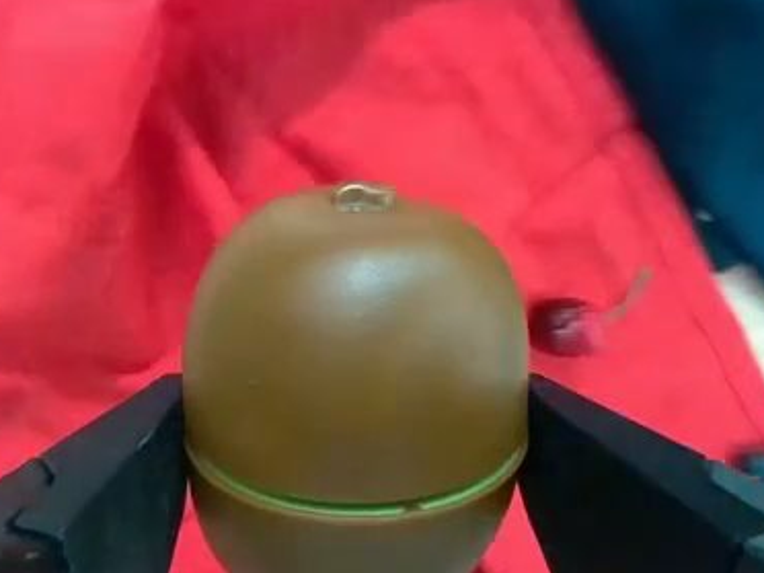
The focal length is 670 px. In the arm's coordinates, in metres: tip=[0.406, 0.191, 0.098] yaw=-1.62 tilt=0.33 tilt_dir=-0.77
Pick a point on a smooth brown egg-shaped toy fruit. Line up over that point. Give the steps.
Smooth brown egg-shaped toy fruit: at (354, 346)
Spot straight below the gripper: (363, 409)
Offset right in the image ≈ -0.010 m
Offset up in the image ≈ 0.016 m
Image right, in the arm's axes = (cos(yaw), sin(yaw)) = (cos(-1.62), sin(-1.62)) = (-0.049, -0.999)
Image up, in the arm's axes = (-sin(yaw), cos(yaw)) = (0.999, -0.049)
Move = offset right · image right + offset up · image up = -0.010 · (-0.049, -0.999) + 0.016 · (0.999, -0.049) = (0.016, 0.009) m
Goal = tip + move = (0.406, 0.191) + (0.016, 0.009) = (0.422, 0.200) m
Length of the move = √(0.016² + 0.009²) = 0.018 m
Lined up to begin with (within 0.02 m)? 0.018 < 0.02, so yes
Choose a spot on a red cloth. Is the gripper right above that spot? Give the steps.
Red cloth: at (185, 64)
Spot straight below the gripper: (363, 409)
Offset right in the image ≈ -0.023 m
Offset up in the image ≈ 0.074 m
Image right, in the arm's axes = (cos(yaw), sin(yaw)) = (cos(-1.62), sin(-1.62)) = (-0.049, -0.999)
Image up, in the arm's axes = (-sin(yaw), cos(yaw)) = (0.999, -0.049)
Move = offset right · image right + offset up · image up = -0.023 · (-0.049, -0.999) + 0.074 · (0.999, -0.049) = (0.075, 0.019) m
Goal = tip + move = (0.406, 0.191) + (0.075, 0.019) = (0.481, 0.210) m
Length of the move = √(0.075² + 0.019²) = 0.077 m
Lined up (within 0.02 m)? 0.077 ≥ 0.02, so no
